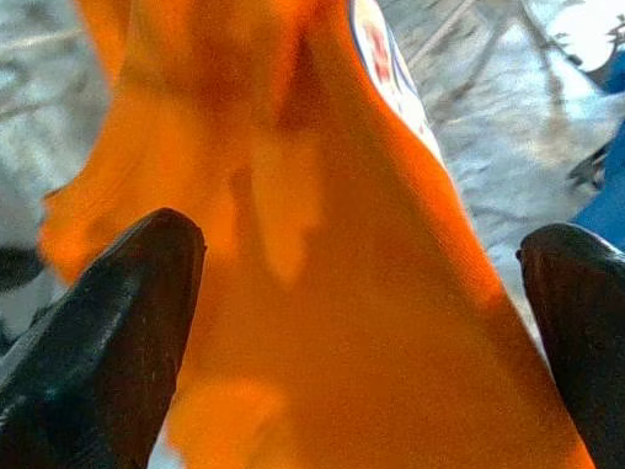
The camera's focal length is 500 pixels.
Looking at the spot at pixel (276, 282) and the spot at pixel (320, 17), the one further back is the spot at pixel (276, 282).
From the lens, the spot at pixel (594, 334) is about seventy-five millimetres away.
Along the camera's viewing axis, the spot at pixel (55, 134) is nine hundred sixty-five millimetres out.
